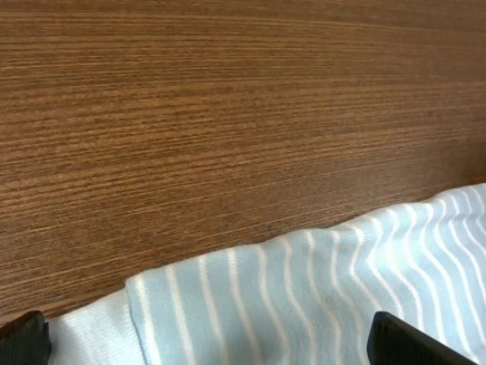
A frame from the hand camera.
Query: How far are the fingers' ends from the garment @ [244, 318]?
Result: Around 0.029 metres
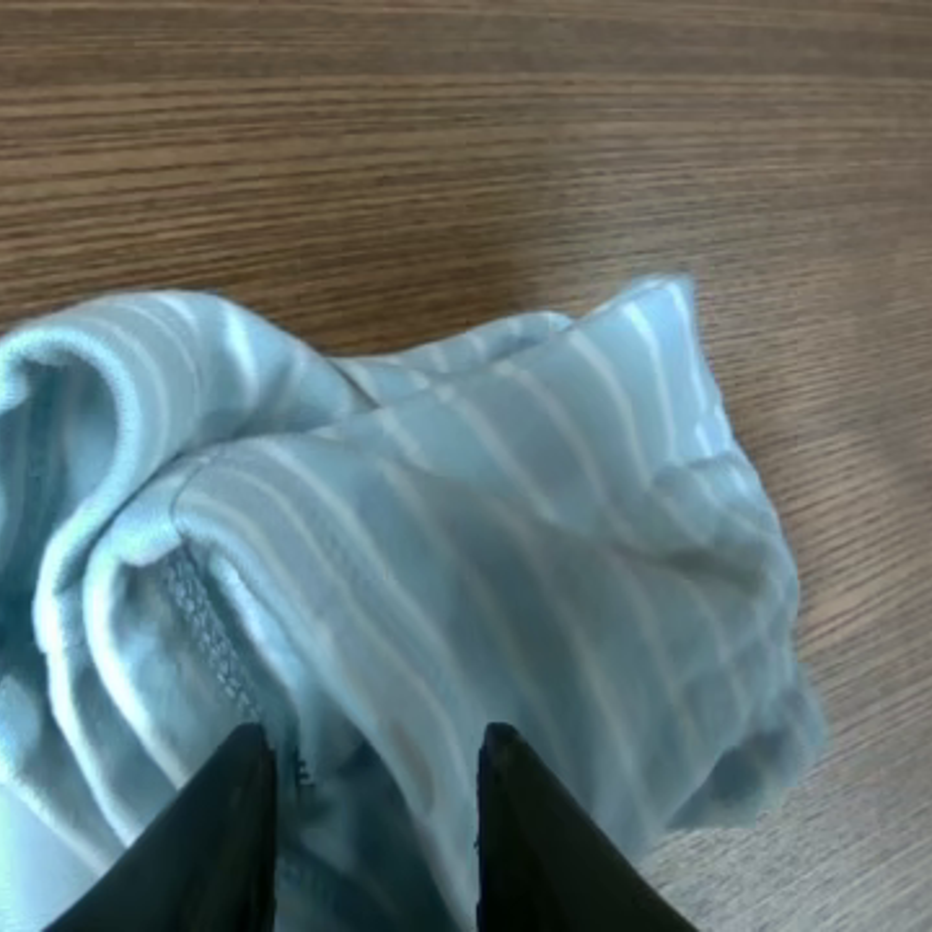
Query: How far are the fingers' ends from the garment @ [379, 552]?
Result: Around 0.027 metres
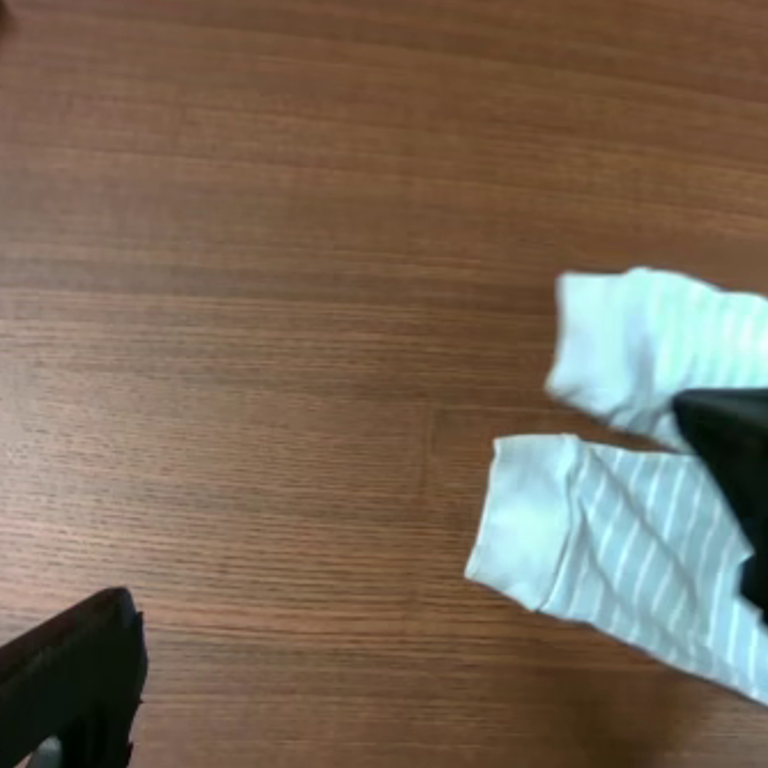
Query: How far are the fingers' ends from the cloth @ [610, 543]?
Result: Around 0.233 metres
